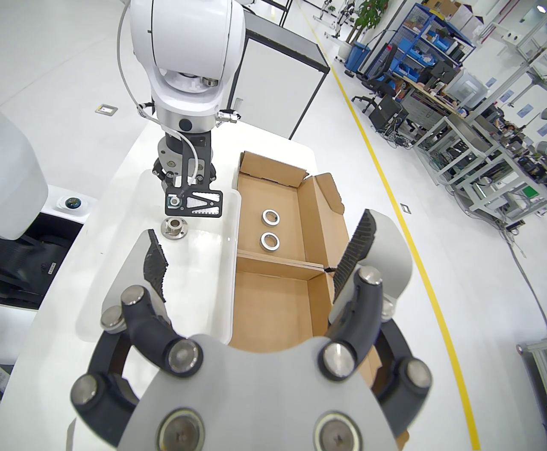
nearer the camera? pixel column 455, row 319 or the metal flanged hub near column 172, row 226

The metal flanged hub near column 172, row 226.

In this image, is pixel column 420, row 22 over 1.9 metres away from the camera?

Yes.

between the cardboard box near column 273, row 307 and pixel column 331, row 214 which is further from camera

Pixel column 331, row 214.

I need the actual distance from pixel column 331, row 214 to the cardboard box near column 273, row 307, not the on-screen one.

~0.45 metres.

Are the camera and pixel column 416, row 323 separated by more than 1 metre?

Yes.

